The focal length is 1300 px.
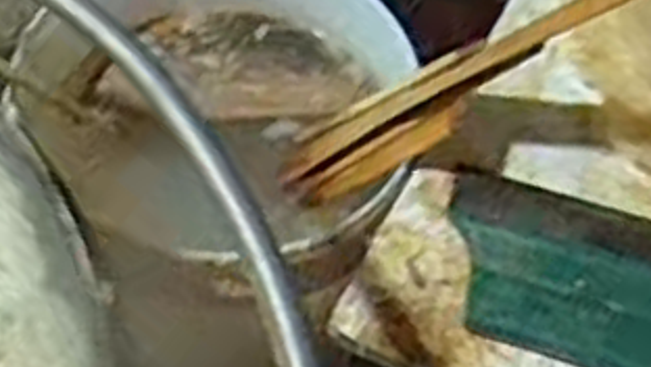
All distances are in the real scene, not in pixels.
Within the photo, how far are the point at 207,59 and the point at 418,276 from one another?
0.265 meters

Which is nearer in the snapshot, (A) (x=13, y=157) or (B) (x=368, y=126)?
(A) (x=13, y=157)

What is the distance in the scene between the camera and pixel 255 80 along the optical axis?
97.7 centimetres

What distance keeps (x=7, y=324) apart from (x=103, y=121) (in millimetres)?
358

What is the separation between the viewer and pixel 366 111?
914mm

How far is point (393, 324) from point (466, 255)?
0.230 ft

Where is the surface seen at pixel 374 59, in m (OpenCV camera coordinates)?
(0.037, -0.094, 0.980)

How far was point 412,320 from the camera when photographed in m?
0.793

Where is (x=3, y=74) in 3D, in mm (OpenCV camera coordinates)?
(-210, -72, 852)

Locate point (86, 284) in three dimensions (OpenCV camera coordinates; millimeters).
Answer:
(-109, 46, 595)

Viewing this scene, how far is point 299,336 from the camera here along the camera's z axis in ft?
1.991

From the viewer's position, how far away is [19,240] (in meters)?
0.603

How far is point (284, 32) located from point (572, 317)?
342 millimetres

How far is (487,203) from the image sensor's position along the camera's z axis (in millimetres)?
846

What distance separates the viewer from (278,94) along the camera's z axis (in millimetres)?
972

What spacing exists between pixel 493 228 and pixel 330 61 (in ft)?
0.753

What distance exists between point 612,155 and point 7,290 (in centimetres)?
45.3

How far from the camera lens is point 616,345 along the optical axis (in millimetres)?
788

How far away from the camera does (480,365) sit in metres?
0.779
